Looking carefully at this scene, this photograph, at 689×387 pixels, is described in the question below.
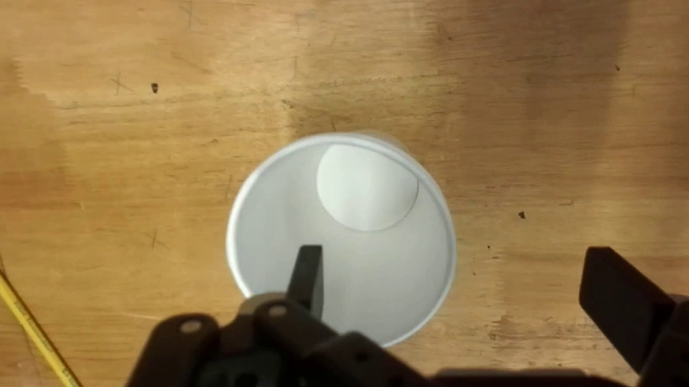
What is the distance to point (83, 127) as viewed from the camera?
1.041 feet

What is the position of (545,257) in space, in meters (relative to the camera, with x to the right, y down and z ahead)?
(0.124, 0.039, 0.293)

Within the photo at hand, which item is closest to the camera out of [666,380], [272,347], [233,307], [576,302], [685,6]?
[666,380]

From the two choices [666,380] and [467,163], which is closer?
[666,380]

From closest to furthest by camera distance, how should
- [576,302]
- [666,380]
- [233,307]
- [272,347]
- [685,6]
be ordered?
[666,380]
[272,347]
[685,6]
[576,302]
[233,307]

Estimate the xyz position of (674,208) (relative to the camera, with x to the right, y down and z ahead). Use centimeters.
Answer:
(19.0, 0.9, 27.3)

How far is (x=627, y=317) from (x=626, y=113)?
0.565 feet

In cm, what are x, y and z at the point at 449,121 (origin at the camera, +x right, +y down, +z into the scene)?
(6.1, -4.2, 27.9)

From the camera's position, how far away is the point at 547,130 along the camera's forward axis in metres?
0.272

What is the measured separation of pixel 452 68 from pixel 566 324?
0.177 meters

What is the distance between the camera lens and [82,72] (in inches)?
12.07

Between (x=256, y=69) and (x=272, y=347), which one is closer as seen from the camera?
(x=272, y=347)

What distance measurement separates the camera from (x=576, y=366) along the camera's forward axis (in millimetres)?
311

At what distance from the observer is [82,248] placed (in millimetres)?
345

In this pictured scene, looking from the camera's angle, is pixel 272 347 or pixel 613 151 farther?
pixel 613 151

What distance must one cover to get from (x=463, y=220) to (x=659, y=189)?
0.365ft

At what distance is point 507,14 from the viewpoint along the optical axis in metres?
0.258

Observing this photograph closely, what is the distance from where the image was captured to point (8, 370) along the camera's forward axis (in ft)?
1.279

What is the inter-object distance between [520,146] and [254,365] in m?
0.215

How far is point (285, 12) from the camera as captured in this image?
0.906 ft

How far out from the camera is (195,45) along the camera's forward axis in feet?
0.952

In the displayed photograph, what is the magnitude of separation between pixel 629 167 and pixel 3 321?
44.6 cm

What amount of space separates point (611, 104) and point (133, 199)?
29.9 centimetres
